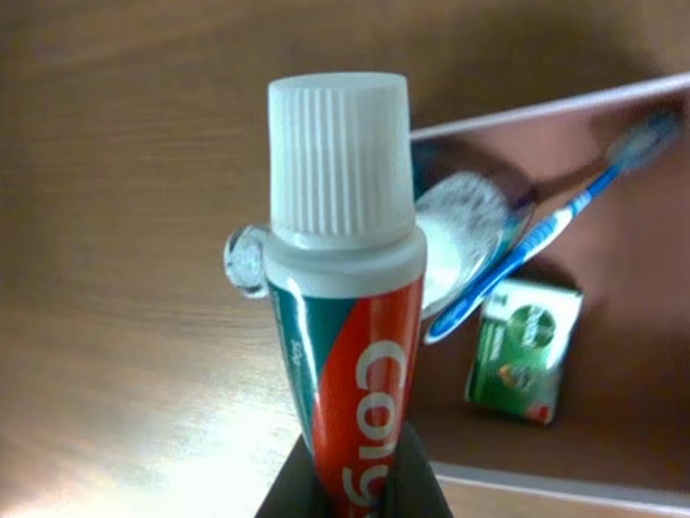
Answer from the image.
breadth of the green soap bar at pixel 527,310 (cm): 4.8
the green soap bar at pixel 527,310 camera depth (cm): 30.7
